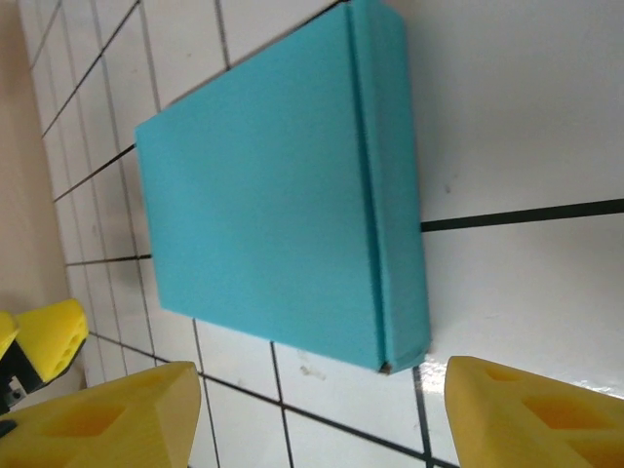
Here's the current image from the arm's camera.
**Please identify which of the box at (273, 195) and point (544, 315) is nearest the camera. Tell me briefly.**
Checking the box at (273, 195) against point (544, 315), the one with less depth is point (544, 315).

